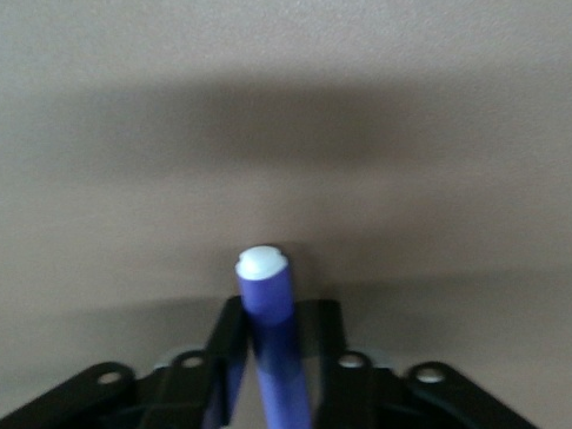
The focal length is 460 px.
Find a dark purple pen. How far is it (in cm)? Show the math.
Pixel: (270, 321)
Endpoints: (253, 344), (297, 335)
Size in the image = √((297 - 253)² + (344 - 335)²) = 45 px
Real size ≈ 1.4 cm
Depth = focal length · real size / size in the image = 460 · 1.4 / 45 = 14.3 cm
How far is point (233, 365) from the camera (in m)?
0.134
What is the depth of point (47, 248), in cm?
14.4
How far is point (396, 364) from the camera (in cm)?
15.1
